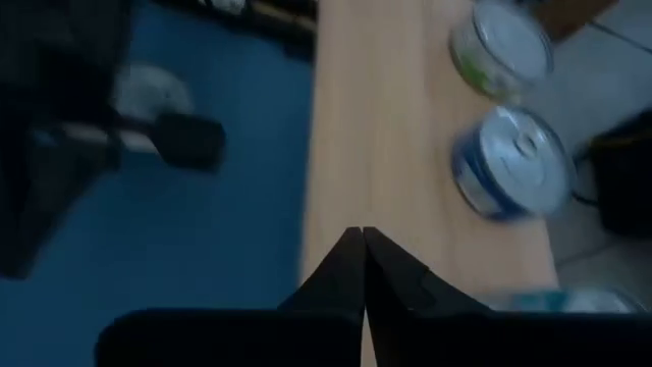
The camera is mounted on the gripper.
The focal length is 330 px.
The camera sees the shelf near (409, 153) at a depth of 23.6 centimeters.
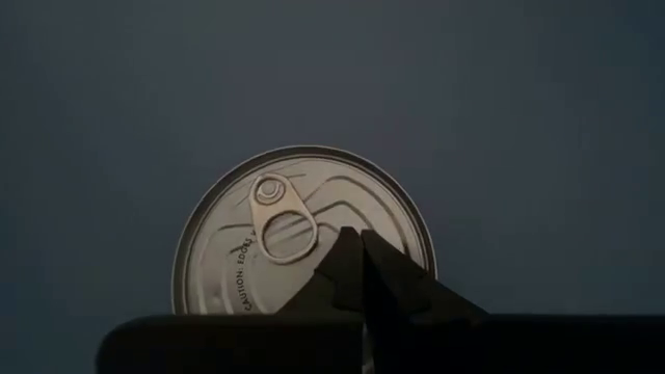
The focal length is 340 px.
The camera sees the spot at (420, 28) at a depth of 17.1 centimeters.
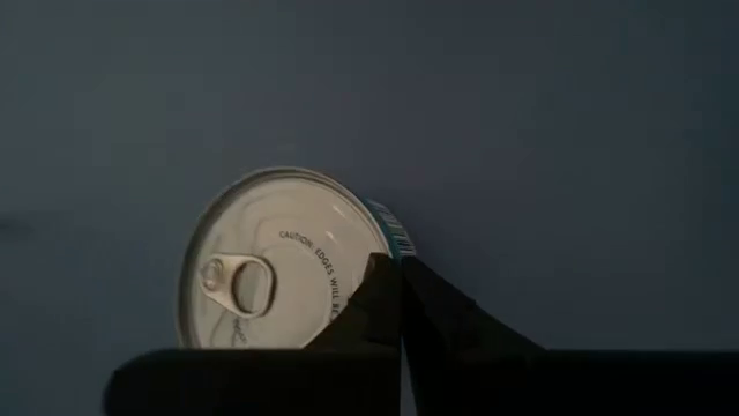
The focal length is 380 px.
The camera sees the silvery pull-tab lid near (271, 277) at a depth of 12.1 centimeters.
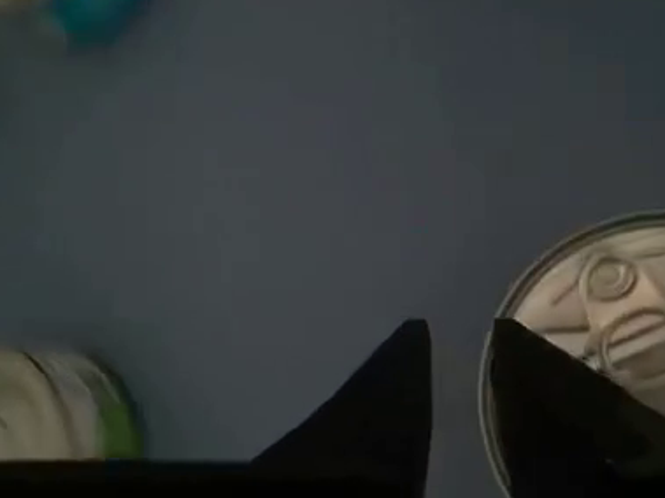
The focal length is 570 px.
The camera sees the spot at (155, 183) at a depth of 24.0 centimeters.
